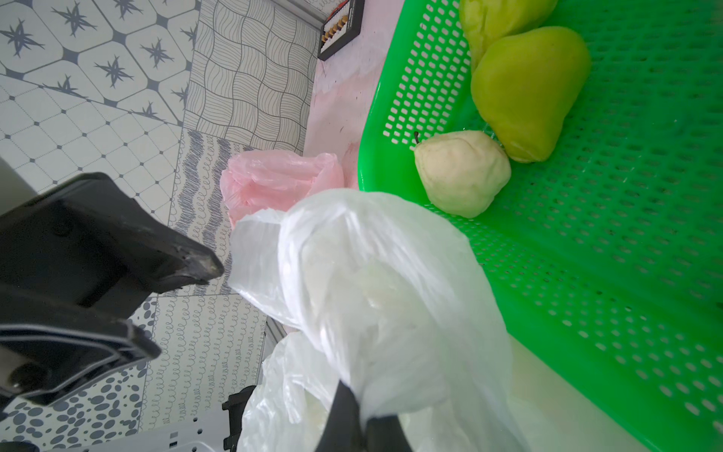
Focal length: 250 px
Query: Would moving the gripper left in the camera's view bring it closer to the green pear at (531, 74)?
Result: No.
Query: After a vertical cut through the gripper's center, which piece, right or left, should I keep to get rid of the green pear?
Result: Left.
